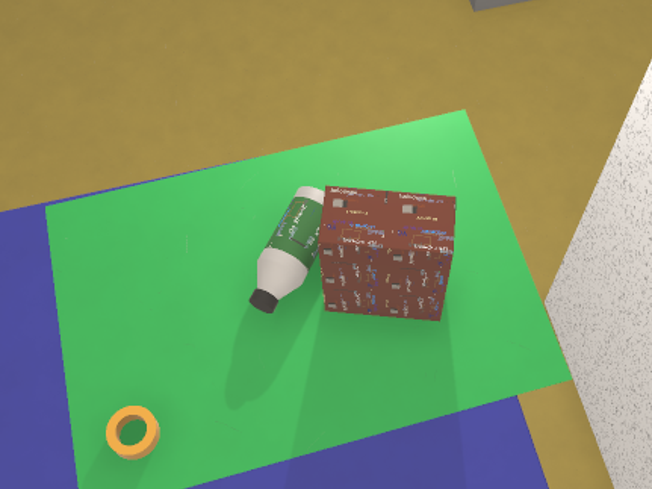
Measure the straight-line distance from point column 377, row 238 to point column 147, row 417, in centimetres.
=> ~31 cm
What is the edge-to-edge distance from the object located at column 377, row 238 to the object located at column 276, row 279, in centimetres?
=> ~1 cm
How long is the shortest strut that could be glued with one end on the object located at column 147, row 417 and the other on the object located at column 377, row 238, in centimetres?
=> ~21 cm
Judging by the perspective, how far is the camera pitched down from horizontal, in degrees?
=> ~64°
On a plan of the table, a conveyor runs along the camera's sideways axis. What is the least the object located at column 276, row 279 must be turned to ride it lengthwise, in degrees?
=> ~64°
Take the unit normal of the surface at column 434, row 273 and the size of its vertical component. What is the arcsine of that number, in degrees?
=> ~0°
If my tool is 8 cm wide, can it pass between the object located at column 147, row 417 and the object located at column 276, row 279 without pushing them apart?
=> Yes
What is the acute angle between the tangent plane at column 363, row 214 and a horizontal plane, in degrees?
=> ~0°
